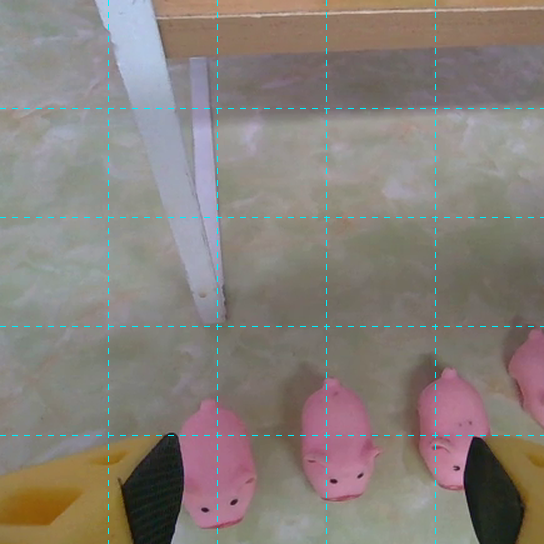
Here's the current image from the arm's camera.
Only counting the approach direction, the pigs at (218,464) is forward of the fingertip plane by 6cm.
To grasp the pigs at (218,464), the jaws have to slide left.
